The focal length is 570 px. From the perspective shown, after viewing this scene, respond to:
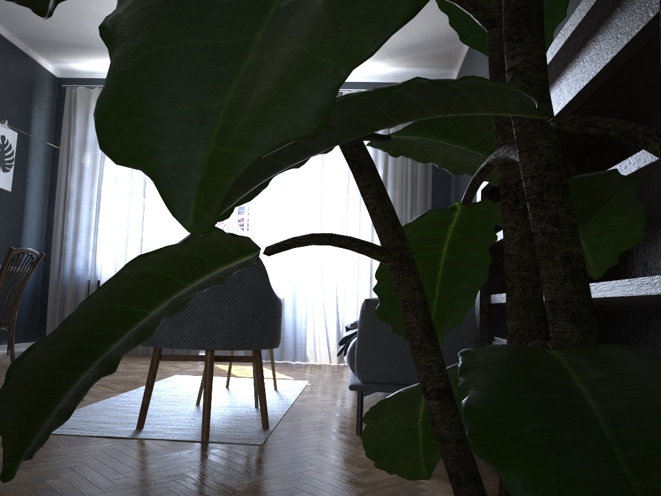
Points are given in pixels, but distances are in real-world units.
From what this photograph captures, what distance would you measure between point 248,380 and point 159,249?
158 inches

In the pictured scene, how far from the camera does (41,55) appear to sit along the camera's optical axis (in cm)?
585

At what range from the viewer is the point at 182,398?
324 centimetres

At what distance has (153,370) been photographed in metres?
2.43

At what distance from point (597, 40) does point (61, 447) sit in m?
2.10

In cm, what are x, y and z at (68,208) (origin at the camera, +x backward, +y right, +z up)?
(-598, -274, 51)

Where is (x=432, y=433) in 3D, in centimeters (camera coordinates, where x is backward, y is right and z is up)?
(-47, 8, -15)

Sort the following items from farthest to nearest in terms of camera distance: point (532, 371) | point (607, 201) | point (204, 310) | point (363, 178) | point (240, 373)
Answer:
point (240, 373) → point (204, 310) → point (607, 201) → point (363, 178) → point (532, 371)

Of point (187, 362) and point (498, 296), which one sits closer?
point (498, 296)

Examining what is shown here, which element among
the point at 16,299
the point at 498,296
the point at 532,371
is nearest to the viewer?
the point at 532,371

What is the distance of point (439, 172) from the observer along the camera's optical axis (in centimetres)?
594

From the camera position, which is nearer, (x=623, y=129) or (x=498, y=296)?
(x=623, y=129)

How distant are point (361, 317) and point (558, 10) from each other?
2045 mm

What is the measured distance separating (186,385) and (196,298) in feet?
5.38

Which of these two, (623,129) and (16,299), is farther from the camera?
(16,299)

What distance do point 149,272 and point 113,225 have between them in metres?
6.05

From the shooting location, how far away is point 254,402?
10.5 feet

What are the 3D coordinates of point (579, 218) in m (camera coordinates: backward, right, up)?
(-0.37, 0.16, 0.03)

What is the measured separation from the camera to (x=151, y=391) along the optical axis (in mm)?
2432

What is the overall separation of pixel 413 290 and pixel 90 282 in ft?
19.9

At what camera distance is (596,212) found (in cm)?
37

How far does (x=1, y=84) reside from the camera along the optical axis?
5318 millimetres

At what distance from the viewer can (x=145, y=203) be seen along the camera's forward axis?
589cm
